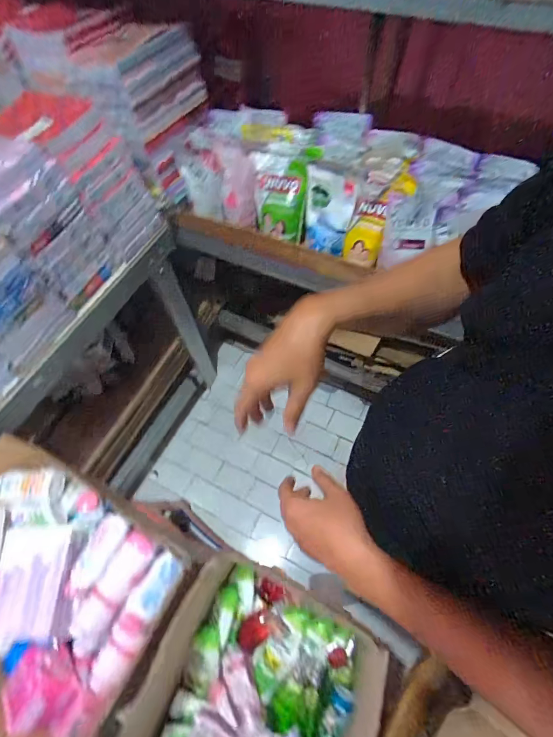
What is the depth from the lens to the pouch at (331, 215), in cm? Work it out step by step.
Opposite edges: (336, 171), (318, 252)
Physical span across the line of sight ~ 18.2 cm
Apparent span = sqrt((336 - 318)**2 + (252 - 171)**2) = 83 px
Focal length ~ 370 px
Depth = focal length * physical span / apparent span = 370 * 18.2 / 83 = 81.1 cm
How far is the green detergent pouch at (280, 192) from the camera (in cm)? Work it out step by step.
Opposite edges: (281, 156), (281, 239)
Physical span across the line of sight ~ 19.3 cm
Apparent span = 239 - 156 = 83 px
Depth = focal length * physical span / apparent span = 370 * 19.3 / 83 = 86.0 cm
